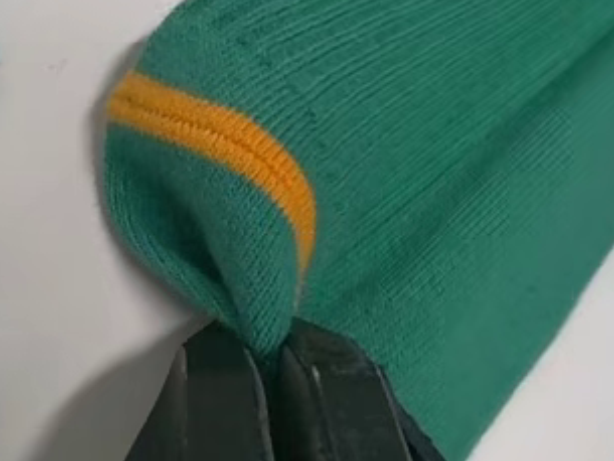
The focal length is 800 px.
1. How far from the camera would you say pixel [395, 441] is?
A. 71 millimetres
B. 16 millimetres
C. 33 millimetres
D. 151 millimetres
A
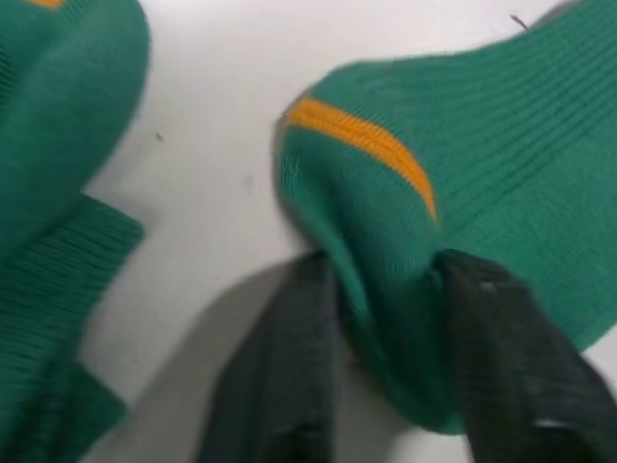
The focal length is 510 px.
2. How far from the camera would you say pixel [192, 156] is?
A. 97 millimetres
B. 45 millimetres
A
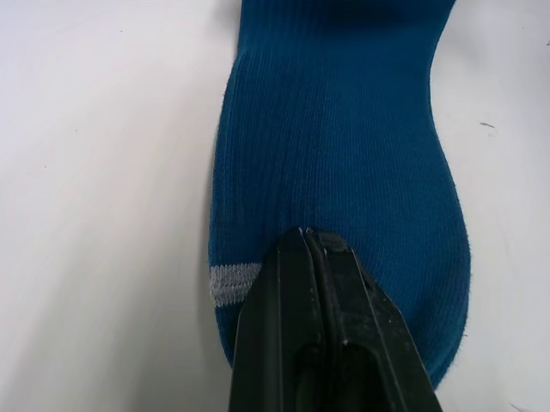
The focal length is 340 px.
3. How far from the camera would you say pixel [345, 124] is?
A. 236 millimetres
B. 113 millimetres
B
